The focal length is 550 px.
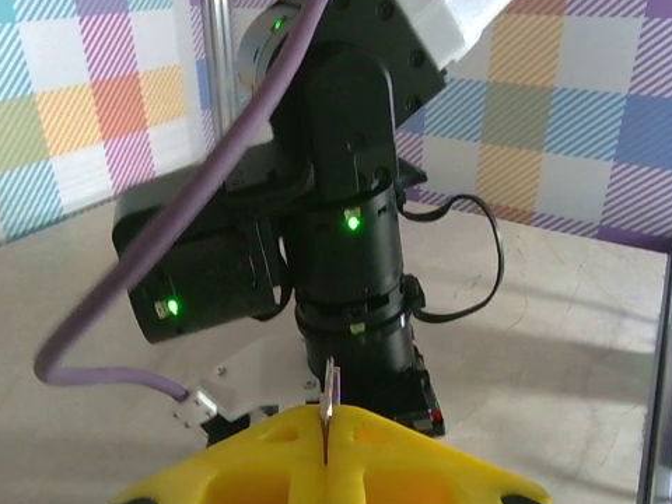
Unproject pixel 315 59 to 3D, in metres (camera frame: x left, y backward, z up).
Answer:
(0.007, -0.192, 0.068)

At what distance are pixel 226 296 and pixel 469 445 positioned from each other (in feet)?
0.809

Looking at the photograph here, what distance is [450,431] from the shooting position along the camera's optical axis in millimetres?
405

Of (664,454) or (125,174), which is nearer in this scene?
(664,454)

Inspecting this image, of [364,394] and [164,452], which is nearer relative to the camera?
[364,394]

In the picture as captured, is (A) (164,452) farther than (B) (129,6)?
No

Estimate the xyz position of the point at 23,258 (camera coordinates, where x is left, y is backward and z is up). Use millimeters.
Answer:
(374, -644, -8)

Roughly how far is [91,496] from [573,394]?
1.175 feet

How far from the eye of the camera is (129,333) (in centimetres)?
51.0

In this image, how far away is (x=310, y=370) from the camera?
0.952ft

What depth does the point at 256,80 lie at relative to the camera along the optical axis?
22.9 cm

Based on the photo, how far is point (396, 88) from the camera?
21.2 cm

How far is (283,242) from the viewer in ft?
0.811

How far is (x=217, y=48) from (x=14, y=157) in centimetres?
39.3

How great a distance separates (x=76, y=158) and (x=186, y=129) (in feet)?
0.735

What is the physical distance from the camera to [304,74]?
7.58 inches

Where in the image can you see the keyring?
[329, 394]

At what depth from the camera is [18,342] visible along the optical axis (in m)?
0.498
